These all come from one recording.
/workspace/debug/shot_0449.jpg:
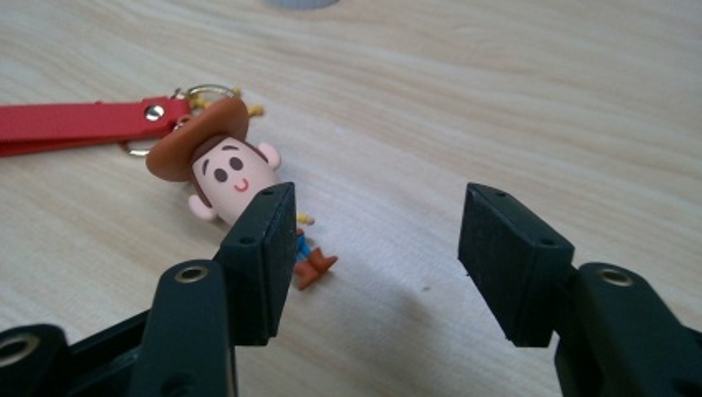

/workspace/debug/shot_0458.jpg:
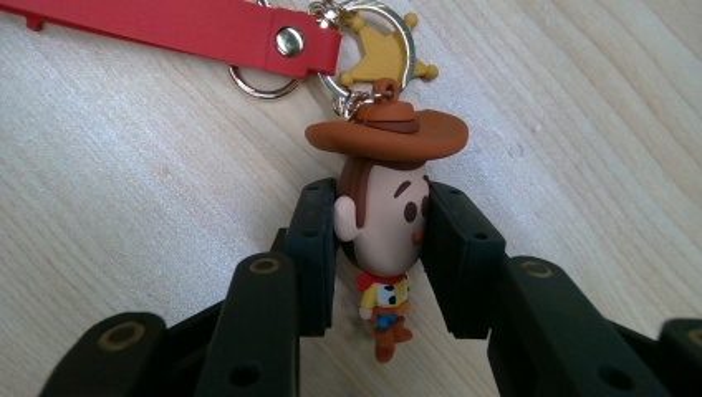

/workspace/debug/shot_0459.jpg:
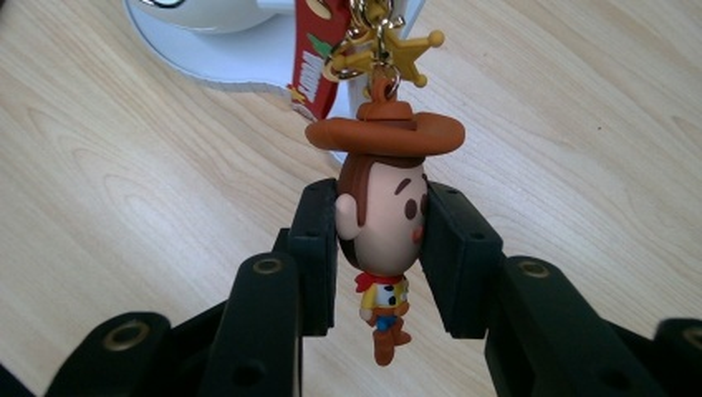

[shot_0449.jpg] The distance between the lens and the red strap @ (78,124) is 14 centimetres.
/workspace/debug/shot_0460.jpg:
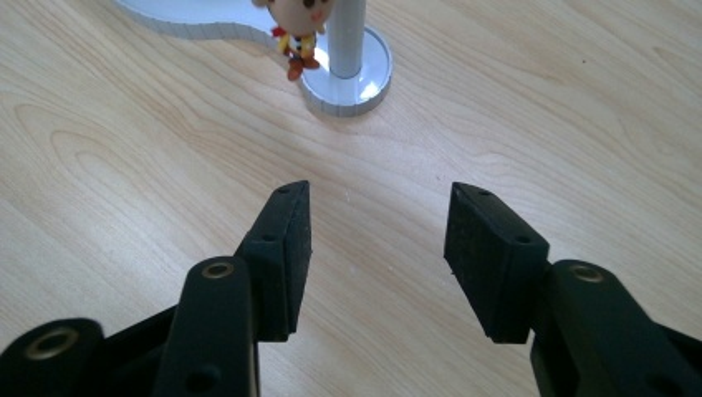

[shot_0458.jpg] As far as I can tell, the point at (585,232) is 12 centimetres from the camera.
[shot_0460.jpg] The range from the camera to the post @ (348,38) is 19 centimetres.
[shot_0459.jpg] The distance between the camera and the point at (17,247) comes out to 25 centimetres.
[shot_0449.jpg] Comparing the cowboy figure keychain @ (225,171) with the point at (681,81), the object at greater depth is the point at (681,81).
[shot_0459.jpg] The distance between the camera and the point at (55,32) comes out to 26 centimetres.
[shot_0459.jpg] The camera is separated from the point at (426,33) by 26 centimetres.
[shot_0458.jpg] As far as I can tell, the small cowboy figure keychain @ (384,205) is 8 centimetres from the camera.
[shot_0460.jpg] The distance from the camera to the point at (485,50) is 24 centimetres.
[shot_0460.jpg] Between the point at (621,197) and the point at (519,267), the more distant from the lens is the point at (621,197).
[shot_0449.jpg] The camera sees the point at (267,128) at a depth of 16 centimetres.
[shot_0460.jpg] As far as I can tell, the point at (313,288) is 21 centimetres from the camera.
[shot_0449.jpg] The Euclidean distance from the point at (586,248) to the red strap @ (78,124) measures 21 centimetres.
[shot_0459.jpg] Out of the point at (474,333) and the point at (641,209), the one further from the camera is the point at (641,209).
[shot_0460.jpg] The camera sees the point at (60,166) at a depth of 22 centimetres.
